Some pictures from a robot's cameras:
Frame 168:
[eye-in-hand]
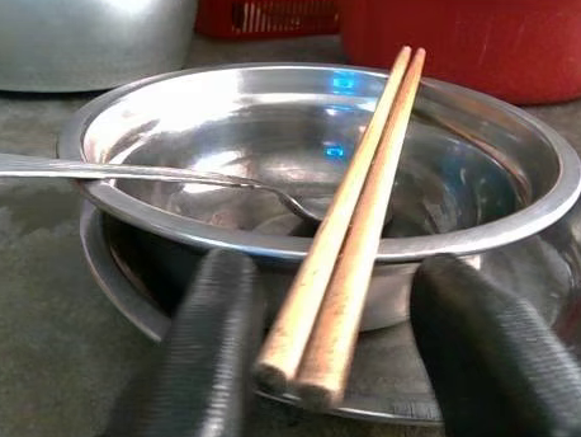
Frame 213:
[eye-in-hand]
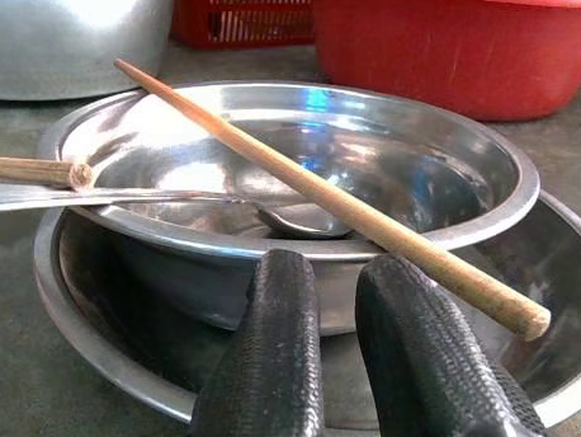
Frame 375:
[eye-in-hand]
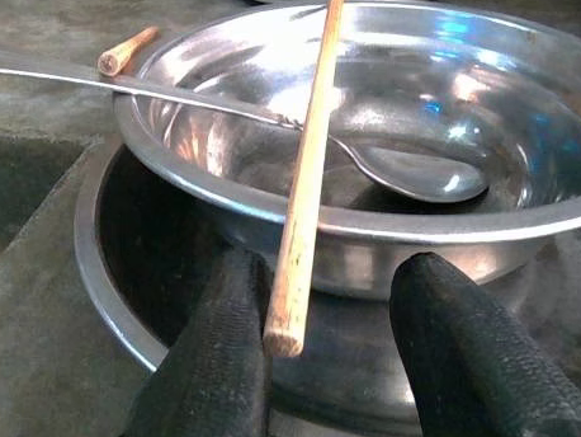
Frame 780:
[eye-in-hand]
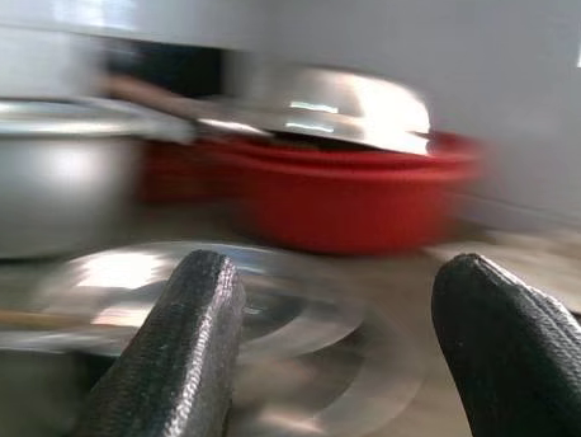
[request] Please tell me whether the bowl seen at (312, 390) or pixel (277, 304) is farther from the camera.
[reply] Pixel (277, 304).
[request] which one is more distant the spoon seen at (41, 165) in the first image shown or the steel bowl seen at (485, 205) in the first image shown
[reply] The steel bowl.
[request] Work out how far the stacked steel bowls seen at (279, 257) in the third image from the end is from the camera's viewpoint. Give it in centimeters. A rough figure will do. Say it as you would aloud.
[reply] Ten centimetres.
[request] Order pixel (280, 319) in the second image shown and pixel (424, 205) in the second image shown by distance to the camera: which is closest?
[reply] Pixel (280, 319) in the second image shown.
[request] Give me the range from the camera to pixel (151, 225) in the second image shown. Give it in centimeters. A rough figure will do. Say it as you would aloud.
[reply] Twelve centimetres.
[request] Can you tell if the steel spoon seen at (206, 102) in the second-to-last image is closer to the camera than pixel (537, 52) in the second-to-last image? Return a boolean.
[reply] True
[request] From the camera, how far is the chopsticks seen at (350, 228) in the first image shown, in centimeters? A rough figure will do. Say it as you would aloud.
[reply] Eleven centimetres.
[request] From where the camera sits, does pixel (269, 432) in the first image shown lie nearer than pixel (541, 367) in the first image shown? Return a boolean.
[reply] False
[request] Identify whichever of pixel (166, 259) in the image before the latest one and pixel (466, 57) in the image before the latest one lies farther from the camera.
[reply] Pixel (466, 57) in the image before the latest one.
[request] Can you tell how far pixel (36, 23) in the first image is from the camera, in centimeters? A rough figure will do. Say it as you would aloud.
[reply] Thirty-one centimetres.
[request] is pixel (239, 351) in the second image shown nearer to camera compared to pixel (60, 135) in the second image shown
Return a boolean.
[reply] True
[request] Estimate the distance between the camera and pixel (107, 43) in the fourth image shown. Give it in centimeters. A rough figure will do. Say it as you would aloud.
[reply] Eighty-two centimetres.
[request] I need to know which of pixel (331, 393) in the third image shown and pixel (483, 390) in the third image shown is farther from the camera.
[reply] Pixel (331, 393) in the third image shown.
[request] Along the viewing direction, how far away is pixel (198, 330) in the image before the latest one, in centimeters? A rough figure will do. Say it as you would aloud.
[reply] Seven centimetres.
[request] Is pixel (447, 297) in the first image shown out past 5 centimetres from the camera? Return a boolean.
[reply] True
